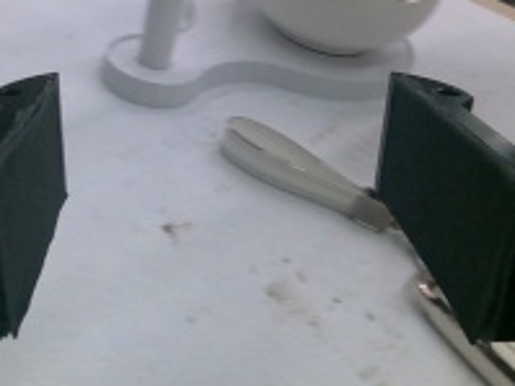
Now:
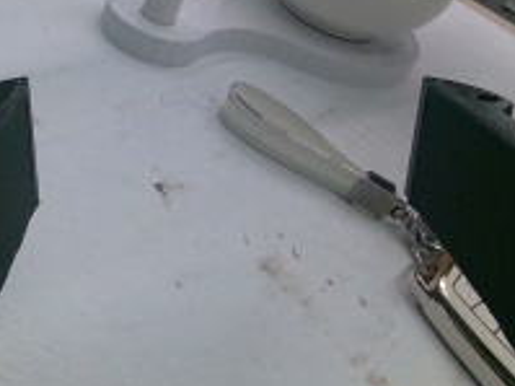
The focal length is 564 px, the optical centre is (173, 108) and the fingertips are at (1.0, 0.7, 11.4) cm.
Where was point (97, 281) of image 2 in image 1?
[115, 325]
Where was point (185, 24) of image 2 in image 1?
[179, 65]
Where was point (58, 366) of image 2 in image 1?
out of view
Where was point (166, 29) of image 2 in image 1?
[162, 73]
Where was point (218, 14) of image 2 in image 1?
[213, 49]
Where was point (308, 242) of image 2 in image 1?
[313, 264]
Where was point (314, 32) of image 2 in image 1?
[307, 53]
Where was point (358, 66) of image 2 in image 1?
[353, 80]
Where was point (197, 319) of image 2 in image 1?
[211, 352]
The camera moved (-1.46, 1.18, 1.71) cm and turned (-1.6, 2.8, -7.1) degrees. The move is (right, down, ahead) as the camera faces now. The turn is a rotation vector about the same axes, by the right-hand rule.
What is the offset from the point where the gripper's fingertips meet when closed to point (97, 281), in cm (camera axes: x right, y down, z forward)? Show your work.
Match in image 1: (115, 325)
Lens distortion: small
Corrected for the turn = (115, 325) rotated by (1.6, -2.8, 7.1) degrees = (62, 298)
Disparity in x = 62 - 97 = -35 px
Pixels from centre = 62 - 173 = -111 px
Depth = (focal length * move right - pixels from centre * move ahead) / disparity = (564 * (-1.46) - (-111) * 1.71) / (-35) = (-823.44 - (-189.81)) / (-35) = -633.63 / (-35) = 18.1 cm
Right of the camera = (x - centre x) * depth / focal length = (97 - 173) * 18.1 / 564 = -2.4 cm
Down from the camera = (y - centre y) * depth / focal length = (281 - 108) * 18.1 / 564 = 5.6 cm
Offset = (right, down, depth) - fingertips = (-2.4, 5.6, 18.1) - (1.0, 0.7, 11.4) = (-3.4, 4.9, 6.7) cm
Between the fingers? no
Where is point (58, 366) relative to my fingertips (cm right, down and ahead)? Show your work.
Match in image 1: out of view, so can't triangulate
Estimated depth: about 15.7 cm
Right of the camera = (x - centre x) * depth / focal length = (58 - 173) * 15.7 / 564 = -3.2 cm
Down from the camera = (y - centre y) * depth / focal length = (366 - 108) * 15.7 / 564 = 7.2 cm
Offset = (right, down, depth) - fingertips = (-3.2, 7.2, 15.7) - (1.0, 0.7, 11.4) = (-4.2, 6.5, 4.3) cm
Between the fingers? no
